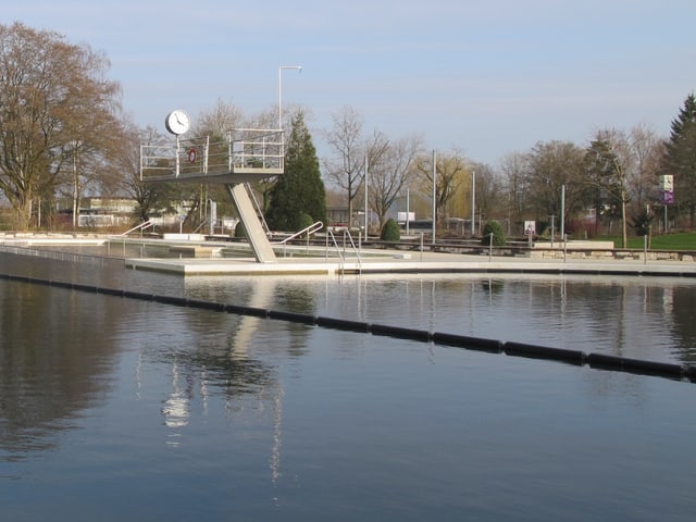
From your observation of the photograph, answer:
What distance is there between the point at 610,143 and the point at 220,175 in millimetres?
41497

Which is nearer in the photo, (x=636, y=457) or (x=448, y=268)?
(x=636, y=457)

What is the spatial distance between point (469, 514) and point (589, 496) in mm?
978

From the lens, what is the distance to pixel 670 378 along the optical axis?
10477 mm

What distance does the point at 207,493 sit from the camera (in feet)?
19.5

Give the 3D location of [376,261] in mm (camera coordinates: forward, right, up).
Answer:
(30078, 1002, -19)

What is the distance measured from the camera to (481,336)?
13406 mm

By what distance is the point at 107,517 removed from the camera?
18.0ft

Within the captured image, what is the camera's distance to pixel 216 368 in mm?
10625

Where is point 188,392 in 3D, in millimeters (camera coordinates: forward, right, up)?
(9211, -1697, -1396)

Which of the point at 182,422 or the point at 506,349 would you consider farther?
the point at 506,349

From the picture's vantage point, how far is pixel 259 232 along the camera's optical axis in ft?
89.1

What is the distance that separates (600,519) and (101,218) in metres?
73.3

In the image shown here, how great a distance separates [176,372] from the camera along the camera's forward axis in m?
10.3

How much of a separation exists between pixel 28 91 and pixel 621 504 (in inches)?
2212

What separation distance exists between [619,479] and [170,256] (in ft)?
109

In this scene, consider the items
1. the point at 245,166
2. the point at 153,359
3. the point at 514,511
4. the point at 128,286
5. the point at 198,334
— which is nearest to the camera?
the point at 514,511

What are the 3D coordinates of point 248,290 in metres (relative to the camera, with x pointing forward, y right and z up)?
(20.81, -2.39, -0.72)

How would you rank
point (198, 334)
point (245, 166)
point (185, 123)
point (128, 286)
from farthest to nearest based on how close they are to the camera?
1. point (185, 123)
2. point (245, 166)
3. point (128, 286)
4. point (198, 334)

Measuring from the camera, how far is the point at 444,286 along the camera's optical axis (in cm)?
2339

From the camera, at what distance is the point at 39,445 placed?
7059 millimetres

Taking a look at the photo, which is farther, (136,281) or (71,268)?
(71,268)

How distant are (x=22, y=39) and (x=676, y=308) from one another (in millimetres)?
48947
